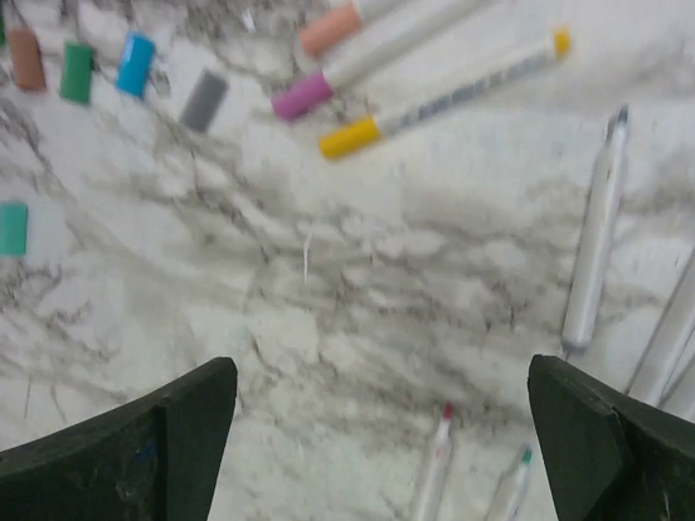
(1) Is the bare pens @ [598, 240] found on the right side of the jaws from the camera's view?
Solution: yes
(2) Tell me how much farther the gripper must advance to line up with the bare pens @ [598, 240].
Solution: 8.0 cm
